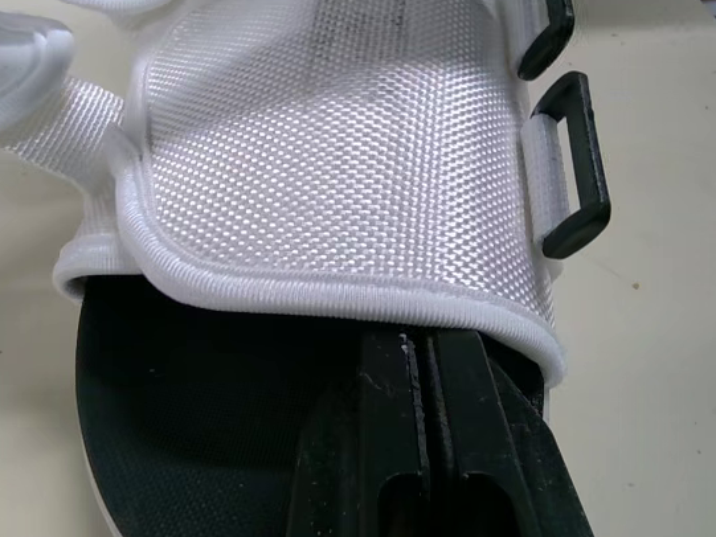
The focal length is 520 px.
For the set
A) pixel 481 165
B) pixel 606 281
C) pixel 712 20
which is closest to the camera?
pixel 481 165

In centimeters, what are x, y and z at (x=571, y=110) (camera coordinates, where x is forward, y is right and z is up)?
(10.4, 4.2, 3.1)

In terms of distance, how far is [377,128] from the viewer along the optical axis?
96 mm

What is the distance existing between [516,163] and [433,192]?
0.086ft

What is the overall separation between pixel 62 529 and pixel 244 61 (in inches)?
4.53

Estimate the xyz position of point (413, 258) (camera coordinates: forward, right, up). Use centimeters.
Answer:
(8.4, 0.9, 0.2)

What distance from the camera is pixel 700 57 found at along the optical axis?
0.231 metres

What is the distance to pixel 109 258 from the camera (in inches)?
4.46

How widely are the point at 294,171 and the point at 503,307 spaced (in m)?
0.044

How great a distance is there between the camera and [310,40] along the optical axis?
11.1cm

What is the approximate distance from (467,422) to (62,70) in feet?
0.373

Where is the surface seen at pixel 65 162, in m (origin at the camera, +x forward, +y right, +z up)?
(0.124, -0.070, 0.025)

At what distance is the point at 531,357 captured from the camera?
0.091m

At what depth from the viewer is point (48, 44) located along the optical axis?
111 mm

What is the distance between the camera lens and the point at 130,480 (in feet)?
0.331

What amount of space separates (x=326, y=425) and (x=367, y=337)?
0.056 feet

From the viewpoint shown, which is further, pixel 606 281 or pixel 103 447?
pixel 606 281

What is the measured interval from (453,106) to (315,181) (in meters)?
0.033

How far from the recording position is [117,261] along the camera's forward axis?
0.108 m

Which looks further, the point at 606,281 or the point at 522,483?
the point at 606,281

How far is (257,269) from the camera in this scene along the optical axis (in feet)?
0.282

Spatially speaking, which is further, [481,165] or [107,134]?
[107,134]

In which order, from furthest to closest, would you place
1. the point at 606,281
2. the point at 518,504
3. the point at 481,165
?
1. the point at 606,281
2. the point at 481,165
3. the point at 518,504
